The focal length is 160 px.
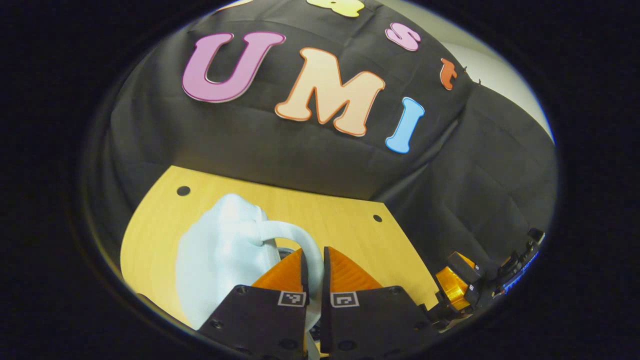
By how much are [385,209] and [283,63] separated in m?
0.902

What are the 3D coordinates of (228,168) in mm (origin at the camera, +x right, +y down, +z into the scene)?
(-359, -64, 563)

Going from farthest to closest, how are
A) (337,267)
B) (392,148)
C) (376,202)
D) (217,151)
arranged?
(376,202), (392,148), (217,151), (337,267)

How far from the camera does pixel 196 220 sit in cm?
36.8

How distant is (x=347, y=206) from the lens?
0.741 metres

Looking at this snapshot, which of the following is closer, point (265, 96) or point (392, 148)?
point (265, 96)

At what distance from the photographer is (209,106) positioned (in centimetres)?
36.8

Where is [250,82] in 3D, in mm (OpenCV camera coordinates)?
(-203, -338, 355)

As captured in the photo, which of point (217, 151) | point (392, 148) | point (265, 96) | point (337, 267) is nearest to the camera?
point (337, 267)

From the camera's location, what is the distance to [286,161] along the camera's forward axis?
23.71 inches

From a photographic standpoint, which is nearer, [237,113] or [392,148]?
[237,113]

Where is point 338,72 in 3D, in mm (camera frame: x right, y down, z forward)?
(63, -406, 404)

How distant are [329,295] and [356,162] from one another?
2.163ft

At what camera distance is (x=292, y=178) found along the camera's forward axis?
670mm

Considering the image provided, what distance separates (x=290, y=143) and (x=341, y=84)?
298 mm

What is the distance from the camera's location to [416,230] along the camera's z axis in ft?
3.186

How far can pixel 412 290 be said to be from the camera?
38.9cm

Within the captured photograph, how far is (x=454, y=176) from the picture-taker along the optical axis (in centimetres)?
75.9

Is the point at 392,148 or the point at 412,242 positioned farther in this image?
the point at 412,242

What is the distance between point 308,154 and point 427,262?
3.676 feet

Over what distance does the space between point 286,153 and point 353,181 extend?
36.1 cm

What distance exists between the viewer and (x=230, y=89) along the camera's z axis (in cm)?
35.2

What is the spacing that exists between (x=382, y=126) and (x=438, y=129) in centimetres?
45.2
